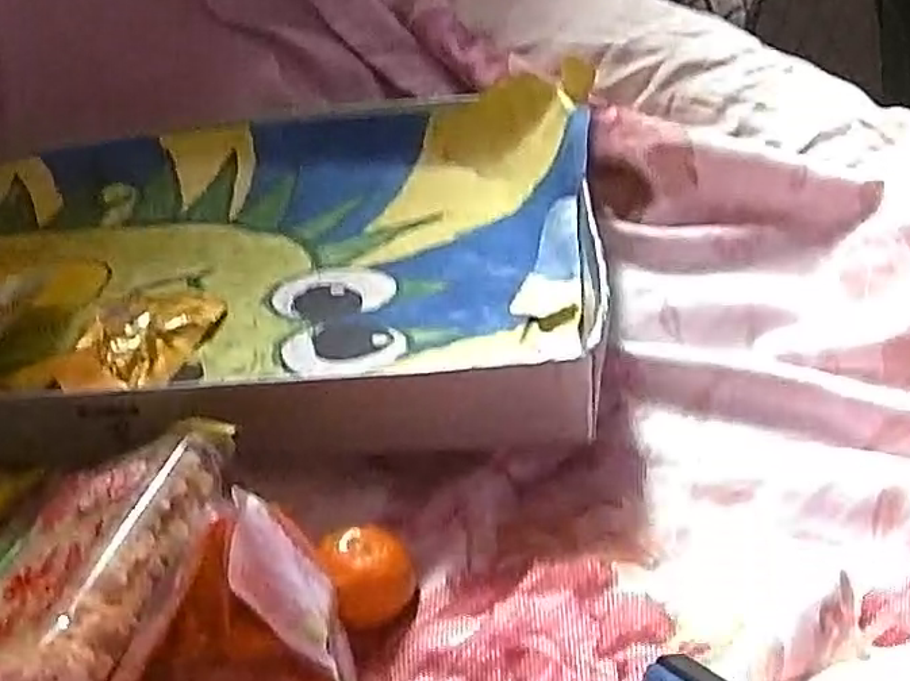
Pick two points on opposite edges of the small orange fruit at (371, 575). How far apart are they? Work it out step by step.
Actual size ≈ 3.1 cm
Opposite edges: (354, 528), (388, 623)
Size in pixels = √((388 − 354)² + (623 − 528)²) = 101 px
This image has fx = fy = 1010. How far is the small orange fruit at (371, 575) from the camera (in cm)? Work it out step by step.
Distance from the camera = focal length × actual size ÷ size in pixels = 1010 × 3.1 ÷ 101 = 31.0 cm
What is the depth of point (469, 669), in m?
0.29
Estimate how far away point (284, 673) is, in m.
0.30
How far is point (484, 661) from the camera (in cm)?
29.1
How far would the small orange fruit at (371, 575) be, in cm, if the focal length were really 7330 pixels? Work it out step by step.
Distance from the camera = focal length × actual size ÷ size in pixels = 7330 × 3.1 ÷ 101 = 225.0 cm
